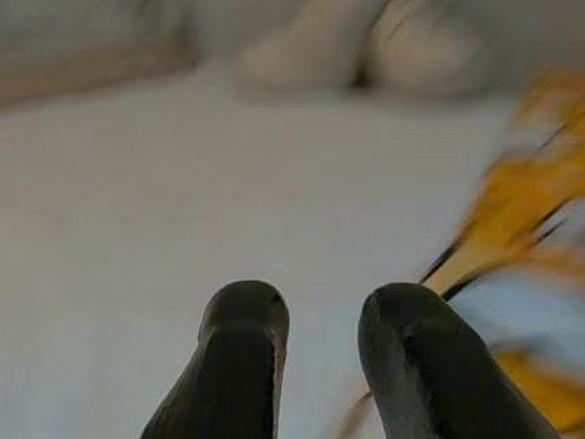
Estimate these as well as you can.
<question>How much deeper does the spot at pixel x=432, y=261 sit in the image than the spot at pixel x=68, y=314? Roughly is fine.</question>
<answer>~0.07 metres.</answer>
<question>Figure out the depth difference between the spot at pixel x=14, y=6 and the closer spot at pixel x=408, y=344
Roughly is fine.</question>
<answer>~0.91 metres.</answer>
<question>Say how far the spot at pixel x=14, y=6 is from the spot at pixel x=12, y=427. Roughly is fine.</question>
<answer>~0.92 metres.</answer>
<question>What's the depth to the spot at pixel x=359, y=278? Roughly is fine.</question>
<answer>~0.43 metres.</answer>
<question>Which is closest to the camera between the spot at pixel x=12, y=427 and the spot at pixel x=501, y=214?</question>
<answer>The spot at pixel x=12, y=427.</answer>
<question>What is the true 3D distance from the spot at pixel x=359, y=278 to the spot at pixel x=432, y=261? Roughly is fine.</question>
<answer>~0.07 metres.</answer>
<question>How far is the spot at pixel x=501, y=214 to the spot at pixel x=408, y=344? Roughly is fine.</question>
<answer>~0.47 metres.</answer>
